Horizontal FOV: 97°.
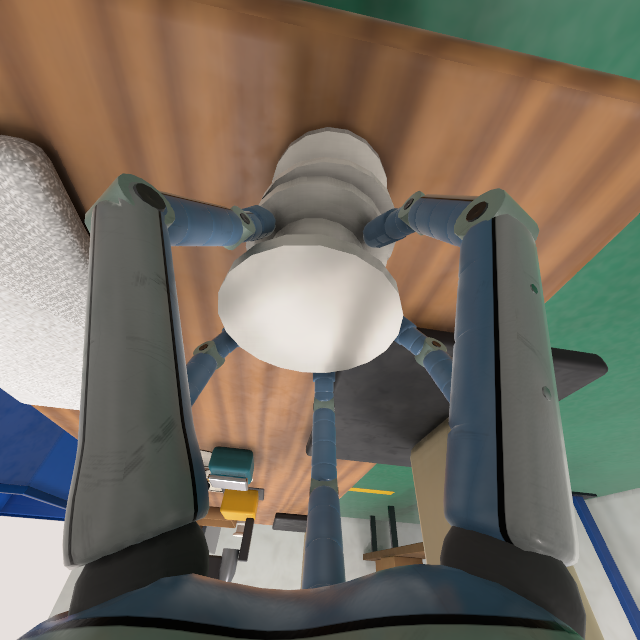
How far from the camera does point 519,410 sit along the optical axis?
0.130 ft

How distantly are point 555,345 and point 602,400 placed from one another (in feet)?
2.829

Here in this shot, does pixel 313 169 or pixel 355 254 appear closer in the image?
pixel 355 254

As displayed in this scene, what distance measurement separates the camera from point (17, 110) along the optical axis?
0.196 metres

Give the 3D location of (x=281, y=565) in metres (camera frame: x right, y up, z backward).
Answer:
(-0.731, -4.659, -5.319)

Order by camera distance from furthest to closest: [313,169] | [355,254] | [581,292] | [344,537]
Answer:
[344,537] > [581,292] > [313,169] > [355,254]

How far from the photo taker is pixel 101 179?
22.8cm

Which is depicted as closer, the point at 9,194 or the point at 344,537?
the point at 9,194

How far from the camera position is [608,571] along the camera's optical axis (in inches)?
124.49

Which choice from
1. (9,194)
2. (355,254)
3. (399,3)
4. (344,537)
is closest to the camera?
(355,254)

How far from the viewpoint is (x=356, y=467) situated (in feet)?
2.509

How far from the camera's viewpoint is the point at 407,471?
3347mm

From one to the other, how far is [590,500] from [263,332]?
574.3 centimetres

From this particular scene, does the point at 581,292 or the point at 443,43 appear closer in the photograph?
the point at 443,43

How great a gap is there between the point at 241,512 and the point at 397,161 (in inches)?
44.77

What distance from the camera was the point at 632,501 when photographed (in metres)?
3.357

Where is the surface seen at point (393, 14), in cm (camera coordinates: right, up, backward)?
(17.6, 73.0, -66.9)

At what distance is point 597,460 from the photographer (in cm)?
273.9

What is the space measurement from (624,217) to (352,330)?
0.261m

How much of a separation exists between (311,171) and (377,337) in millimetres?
95

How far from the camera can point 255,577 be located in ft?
16.908

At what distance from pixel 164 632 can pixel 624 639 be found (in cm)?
603.2

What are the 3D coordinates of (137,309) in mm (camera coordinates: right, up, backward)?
(-31, 2, -48)
